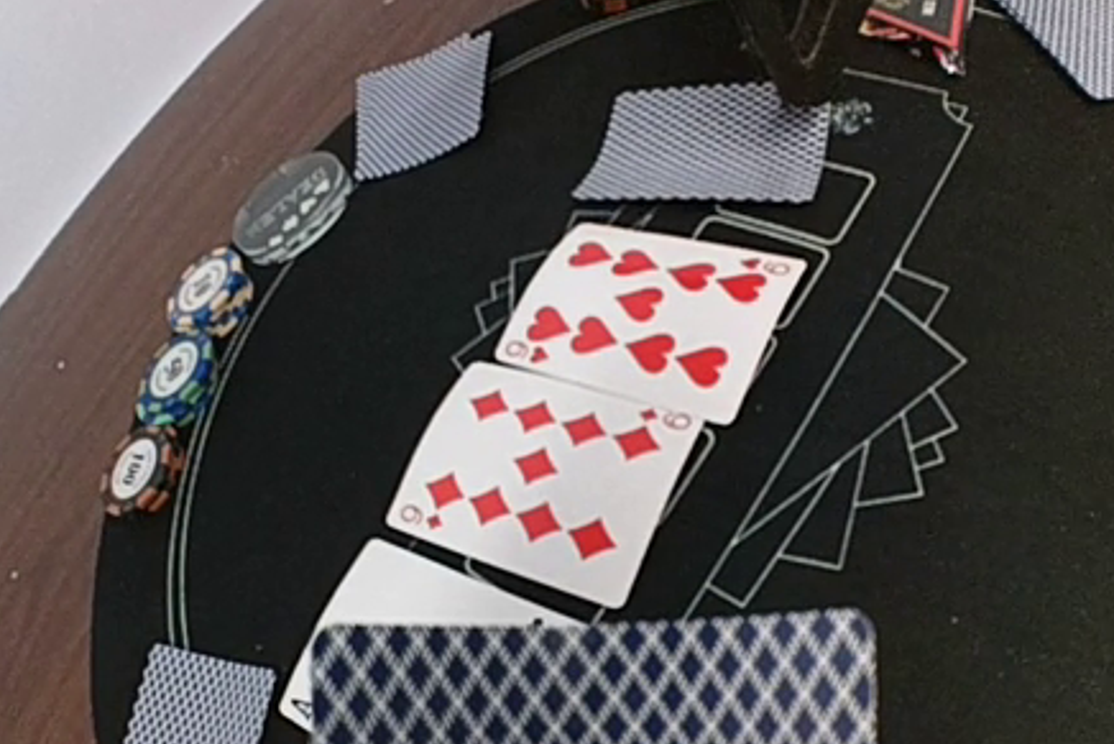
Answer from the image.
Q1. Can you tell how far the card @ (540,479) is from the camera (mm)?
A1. Roughly 247 millimetres from the viewpoint.

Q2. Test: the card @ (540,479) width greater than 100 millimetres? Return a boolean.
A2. False

